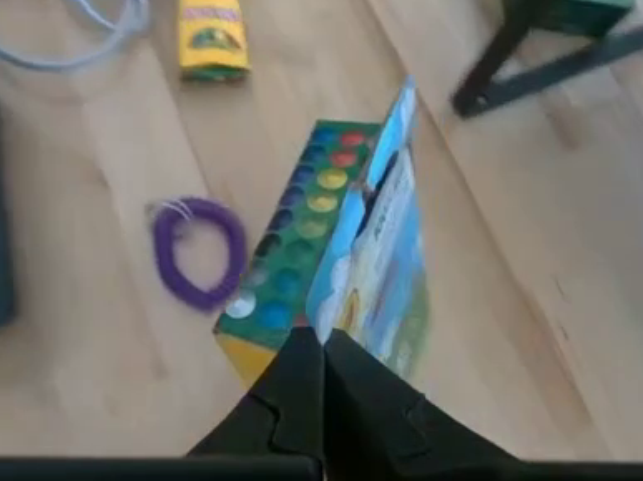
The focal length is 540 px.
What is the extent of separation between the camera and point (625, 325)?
0.296 meters

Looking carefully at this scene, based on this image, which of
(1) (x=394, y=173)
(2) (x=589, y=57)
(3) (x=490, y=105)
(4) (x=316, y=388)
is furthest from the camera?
(2) (x=589, y=57)

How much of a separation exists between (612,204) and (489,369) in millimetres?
131

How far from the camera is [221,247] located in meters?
0.263

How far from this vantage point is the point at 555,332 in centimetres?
28.6

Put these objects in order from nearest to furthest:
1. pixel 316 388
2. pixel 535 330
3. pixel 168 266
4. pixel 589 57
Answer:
pixel 316 388 → pixel 168 266 → pixel 535 330 → pixel 589 57

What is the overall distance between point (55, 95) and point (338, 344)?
0.809ft

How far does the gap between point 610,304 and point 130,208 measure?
0.256 m

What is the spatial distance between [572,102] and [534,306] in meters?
0.140

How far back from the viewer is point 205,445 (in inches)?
2.36

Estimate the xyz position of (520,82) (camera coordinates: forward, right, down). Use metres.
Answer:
(0.342, 0.120, -0.096)

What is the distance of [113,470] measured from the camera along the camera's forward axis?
34 mm

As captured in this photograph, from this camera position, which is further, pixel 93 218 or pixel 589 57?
pixel 589 57

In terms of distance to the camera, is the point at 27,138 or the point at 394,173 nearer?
the point at 394,173

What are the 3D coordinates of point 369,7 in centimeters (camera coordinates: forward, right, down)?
(34.2, 2.9, -14.5)

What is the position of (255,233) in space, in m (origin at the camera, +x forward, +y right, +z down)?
(0.270, -0.034, -0.004)

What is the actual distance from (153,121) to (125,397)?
14.2 centimetres

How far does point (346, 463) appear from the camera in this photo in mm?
76

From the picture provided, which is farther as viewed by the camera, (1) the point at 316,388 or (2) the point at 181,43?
(2) the point at 181,43

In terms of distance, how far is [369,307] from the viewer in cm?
14.2

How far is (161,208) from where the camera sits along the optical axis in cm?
26.3

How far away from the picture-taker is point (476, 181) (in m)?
0.310

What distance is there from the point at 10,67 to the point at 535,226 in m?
0.296
